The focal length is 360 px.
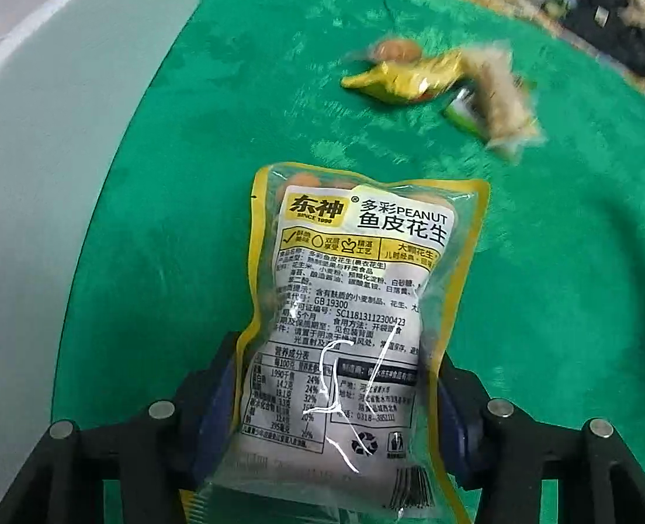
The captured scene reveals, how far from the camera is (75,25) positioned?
0.100 metres

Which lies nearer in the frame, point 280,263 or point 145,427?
point 145,427

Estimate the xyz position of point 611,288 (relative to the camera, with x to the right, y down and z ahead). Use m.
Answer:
(0.191, 0.020, 0.182)

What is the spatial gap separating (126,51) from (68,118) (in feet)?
0.242

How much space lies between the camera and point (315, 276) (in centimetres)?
10.8

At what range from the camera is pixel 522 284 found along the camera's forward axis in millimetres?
171

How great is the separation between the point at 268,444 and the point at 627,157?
1.408 ft

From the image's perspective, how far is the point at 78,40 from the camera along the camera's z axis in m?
0.106

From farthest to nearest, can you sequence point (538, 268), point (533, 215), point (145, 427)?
point (533, 215) > point (538, 268) > point (145, 427)

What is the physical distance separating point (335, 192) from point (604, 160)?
1.008ft

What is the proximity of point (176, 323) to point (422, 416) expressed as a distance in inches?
3.87

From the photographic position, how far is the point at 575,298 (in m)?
0.173

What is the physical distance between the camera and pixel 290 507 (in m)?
0.106

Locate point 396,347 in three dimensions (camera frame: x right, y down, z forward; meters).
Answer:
(0.021, 0.024, 0.099)

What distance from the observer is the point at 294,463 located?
8.8 centimetres

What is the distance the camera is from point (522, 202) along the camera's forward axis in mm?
202

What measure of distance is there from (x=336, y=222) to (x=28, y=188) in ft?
0.376

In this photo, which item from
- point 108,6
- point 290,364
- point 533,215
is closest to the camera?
point 290,364

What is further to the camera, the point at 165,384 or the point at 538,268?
the point at 538,268

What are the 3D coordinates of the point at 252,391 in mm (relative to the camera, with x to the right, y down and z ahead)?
(-20, 37, 97)

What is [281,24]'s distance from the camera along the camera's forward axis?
270 mm

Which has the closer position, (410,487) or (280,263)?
(410,487)
